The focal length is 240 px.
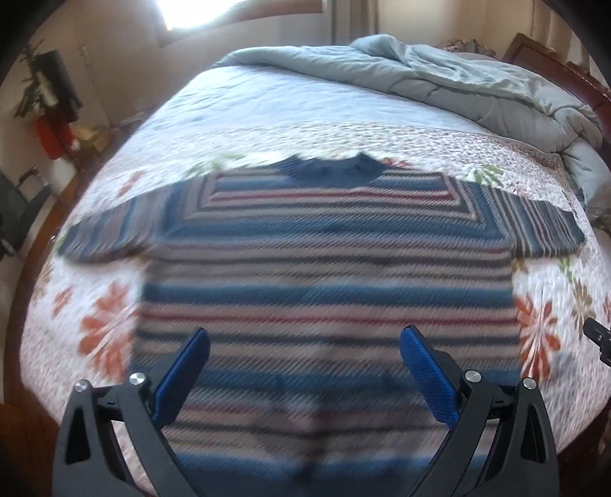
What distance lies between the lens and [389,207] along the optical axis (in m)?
0.331

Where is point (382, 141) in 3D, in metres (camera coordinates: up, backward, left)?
(0.271, -0.467, -0.176)

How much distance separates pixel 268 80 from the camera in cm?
78.2

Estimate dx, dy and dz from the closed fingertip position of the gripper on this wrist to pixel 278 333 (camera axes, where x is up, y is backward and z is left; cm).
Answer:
(-4.4, -11.4, 2.9)

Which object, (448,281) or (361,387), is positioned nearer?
(361,387)

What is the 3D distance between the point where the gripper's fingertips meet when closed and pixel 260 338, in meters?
0.132

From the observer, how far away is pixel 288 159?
0.413 meters

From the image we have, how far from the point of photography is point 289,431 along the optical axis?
0.623 ft

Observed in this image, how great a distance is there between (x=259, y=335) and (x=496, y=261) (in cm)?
33.8

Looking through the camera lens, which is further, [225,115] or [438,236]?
[225,115]

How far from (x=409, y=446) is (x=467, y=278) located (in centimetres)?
21.9

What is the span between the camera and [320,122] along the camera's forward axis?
0.538 m

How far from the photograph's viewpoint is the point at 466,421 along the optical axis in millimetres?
44

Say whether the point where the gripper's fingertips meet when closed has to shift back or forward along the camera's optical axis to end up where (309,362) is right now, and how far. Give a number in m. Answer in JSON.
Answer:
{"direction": "forward", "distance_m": 0.095}

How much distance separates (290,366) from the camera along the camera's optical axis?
22.4cm

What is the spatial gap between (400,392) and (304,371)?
0.105 m

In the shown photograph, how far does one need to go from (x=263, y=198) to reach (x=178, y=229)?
14.2 cm

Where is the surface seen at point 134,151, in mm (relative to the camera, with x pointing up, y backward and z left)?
(345, -541, 540)

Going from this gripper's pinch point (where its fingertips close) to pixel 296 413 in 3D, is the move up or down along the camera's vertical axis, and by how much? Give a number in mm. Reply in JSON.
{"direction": "down", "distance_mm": 118}

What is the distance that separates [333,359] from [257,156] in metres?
0.411

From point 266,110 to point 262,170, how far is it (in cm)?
37.8

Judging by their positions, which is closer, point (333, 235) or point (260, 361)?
point (260, 361)

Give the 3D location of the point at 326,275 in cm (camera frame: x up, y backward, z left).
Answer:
(-1.9, -28.0, -2.5)

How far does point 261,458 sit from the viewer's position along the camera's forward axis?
0.175m

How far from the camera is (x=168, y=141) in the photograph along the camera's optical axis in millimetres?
547

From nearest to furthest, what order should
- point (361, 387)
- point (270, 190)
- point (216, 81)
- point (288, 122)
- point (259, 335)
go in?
point (361, 387)
point (259, 335)
point (270, 190)
point (288, 122)
point (216, 81)

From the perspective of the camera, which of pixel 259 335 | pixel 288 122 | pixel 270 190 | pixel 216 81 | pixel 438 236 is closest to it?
pixel 259 335
